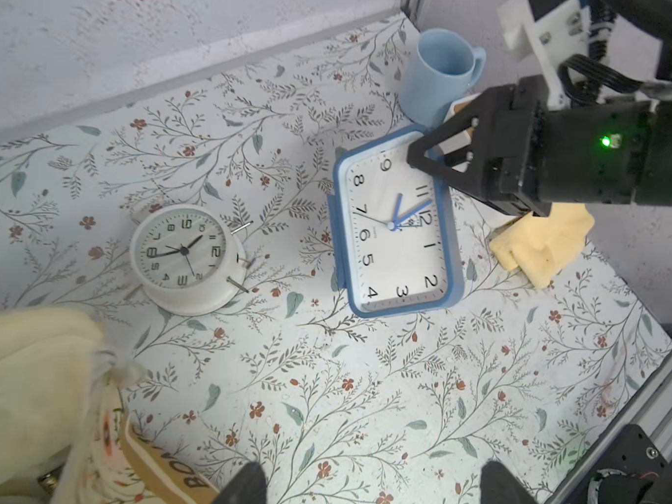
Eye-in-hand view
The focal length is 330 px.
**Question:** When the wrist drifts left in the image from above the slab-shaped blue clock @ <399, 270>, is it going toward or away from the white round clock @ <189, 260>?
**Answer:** Toward.

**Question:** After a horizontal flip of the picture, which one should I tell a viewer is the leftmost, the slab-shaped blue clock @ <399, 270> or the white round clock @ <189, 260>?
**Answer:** The slab-shaped blue clock.

